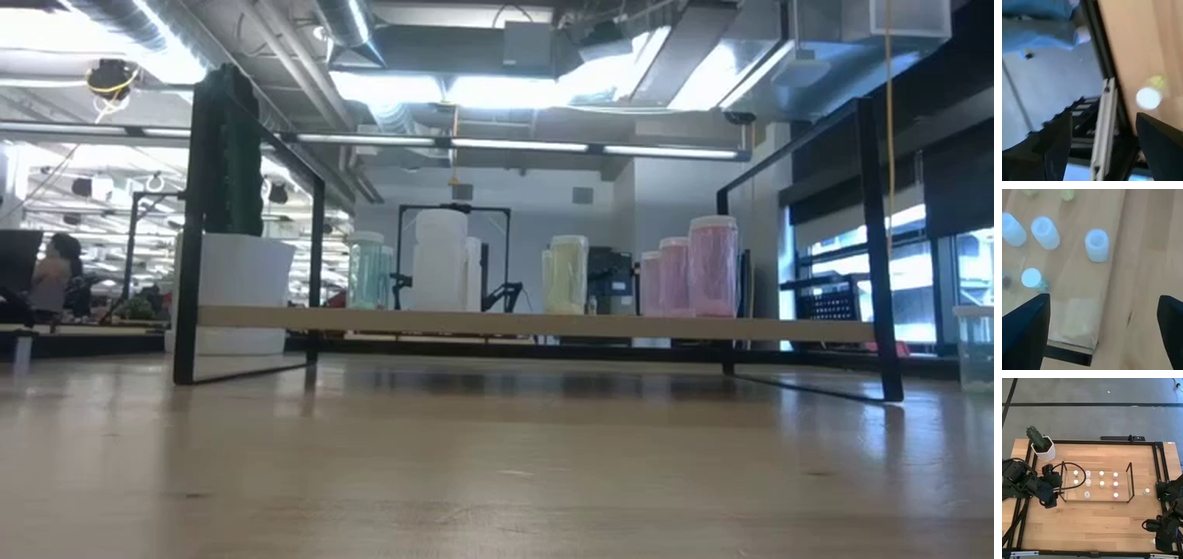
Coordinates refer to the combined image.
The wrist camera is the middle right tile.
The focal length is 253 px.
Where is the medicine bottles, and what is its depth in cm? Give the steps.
Position in the image: (1042, 232)
Endpoints: (1035, 238), (1055, 227)
Apparent size = sqrt((1055 - 1035)**2 + (238 - 227)**2) = 23 px
Physical size ~ 3.2 cm
Depth = focal length * physical size / apparent size = 253 * 3.2 / 23 = 35.2 cm
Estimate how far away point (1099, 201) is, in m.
0.424
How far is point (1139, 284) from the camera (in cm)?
42.6
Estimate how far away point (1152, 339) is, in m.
0.401
